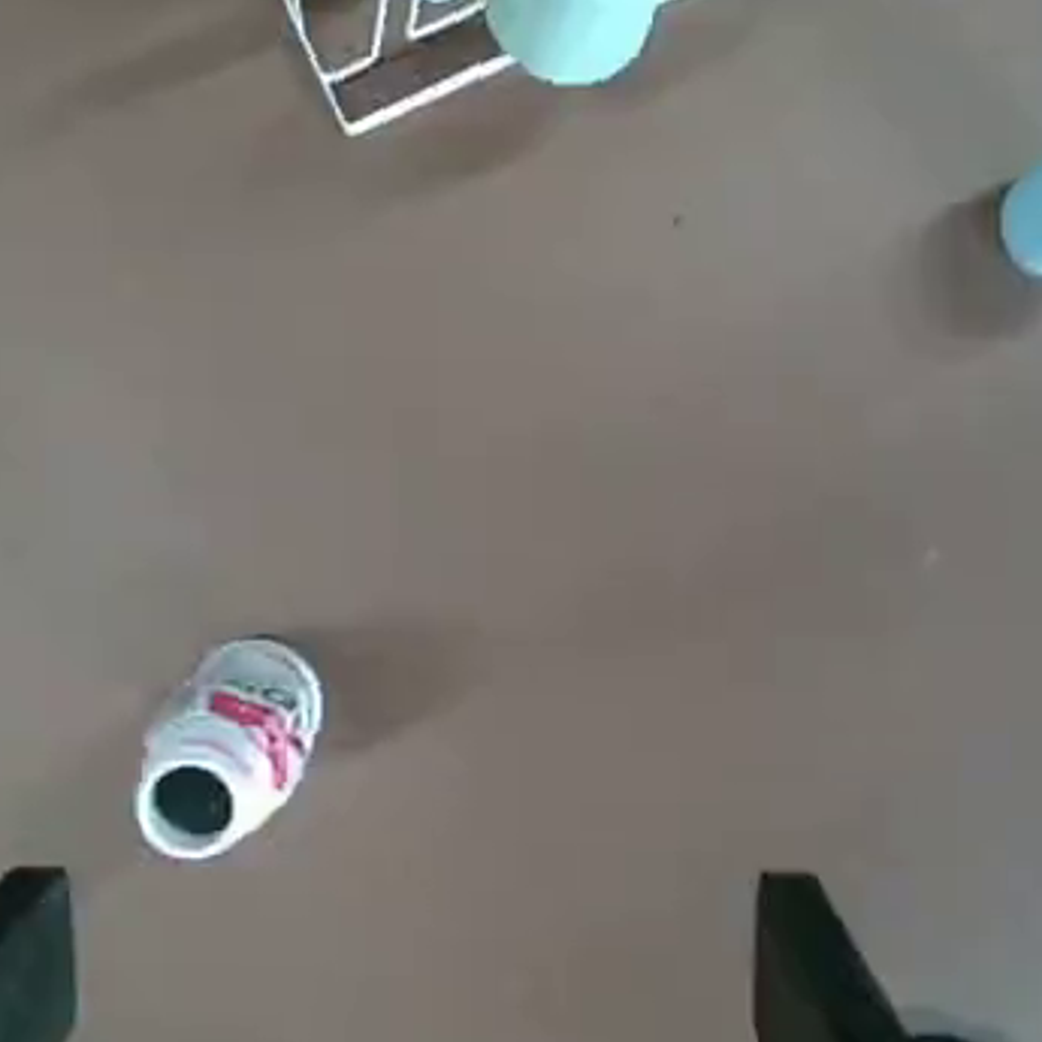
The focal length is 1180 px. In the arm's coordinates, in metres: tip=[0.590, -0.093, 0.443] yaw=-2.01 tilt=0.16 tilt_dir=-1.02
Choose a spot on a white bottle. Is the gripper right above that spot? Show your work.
White bottle: at (228, 747)
Going straight down, the gripper lands at: (408, 612)
Gap right in the picture ~ -0.065 m
Gap up in the picture ~ -0.033 m
Picture right, in the arm's axes = (cos(yaw), sin(yaw)) = (cos(-2.01), sin(-2.01)) = (-0.425, -0.905)
Picture up, in the arm's axes = (-sin(yaw), cos(yaw)) = (0.905, -0.425)
Move = gap right * picture right + gap up * picture up = -0.065 * (-0.425, -0.905) + (-0.033) * (0.905, -0.425) = (-0.002, 0.073) m
Goal = tip + move = (0.590, -0.093) + (-0.002, 0.073) = (0.588, -0.020) m
Distance to move = sqrt((-0.002)**2 + 0.073**2) = 0.073 m
Lined up (within 0.02 m)? 0.073 >= 0.02, so no
